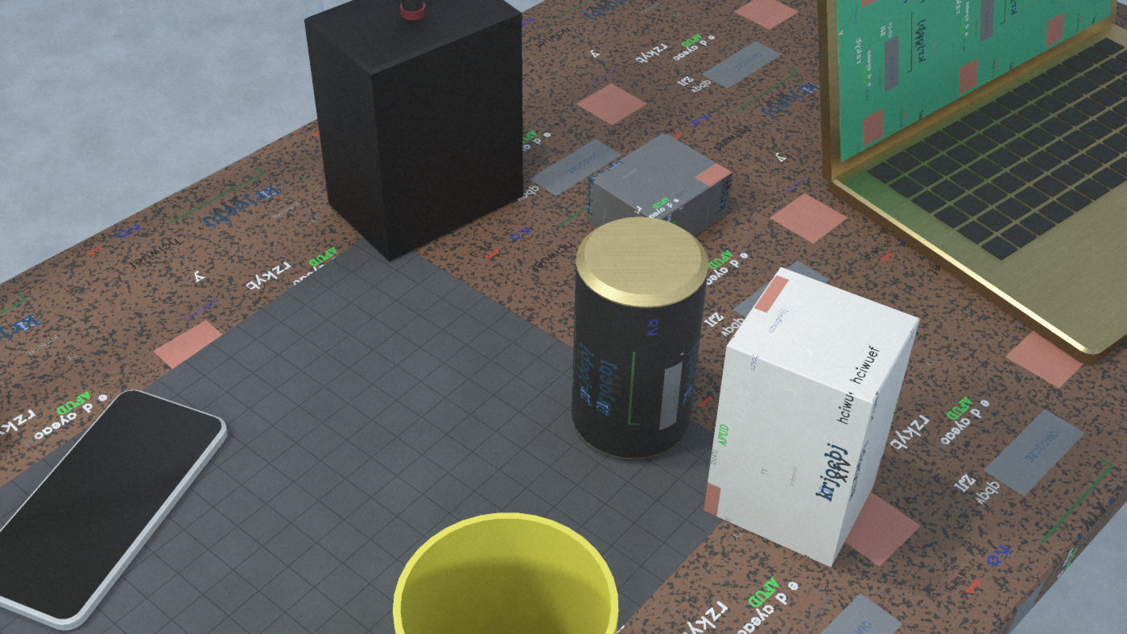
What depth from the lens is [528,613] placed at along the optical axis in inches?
24.83

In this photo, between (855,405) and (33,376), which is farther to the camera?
(33,376)

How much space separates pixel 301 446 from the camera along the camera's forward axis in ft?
2.465

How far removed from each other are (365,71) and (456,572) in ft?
0.999

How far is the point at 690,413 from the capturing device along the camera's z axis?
75.0 centimetres

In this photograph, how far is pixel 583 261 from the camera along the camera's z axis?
26.82 inches

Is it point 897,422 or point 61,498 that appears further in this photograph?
point 897,422

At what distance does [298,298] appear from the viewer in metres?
0.834

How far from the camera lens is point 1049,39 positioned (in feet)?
3.285

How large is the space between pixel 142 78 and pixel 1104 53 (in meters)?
1.463

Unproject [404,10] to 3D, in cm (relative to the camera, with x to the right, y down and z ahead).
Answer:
(-9.2, -17.6, 79.5)

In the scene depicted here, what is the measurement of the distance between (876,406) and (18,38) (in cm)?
184.6

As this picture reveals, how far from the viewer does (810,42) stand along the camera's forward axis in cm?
104.5

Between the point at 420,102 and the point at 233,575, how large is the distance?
0.287 metres

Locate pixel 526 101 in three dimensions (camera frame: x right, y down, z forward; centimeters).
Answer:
(-2.6, -15.4, 98.4)

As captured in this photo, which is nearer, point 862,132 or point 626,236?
point 626,236

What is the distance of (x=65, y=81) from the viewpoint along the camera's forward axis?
204.0cm

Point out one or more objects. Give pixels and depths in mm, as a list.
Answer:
- can [637, 335]: 678 mm
- phone [101, 506]: 710 mm
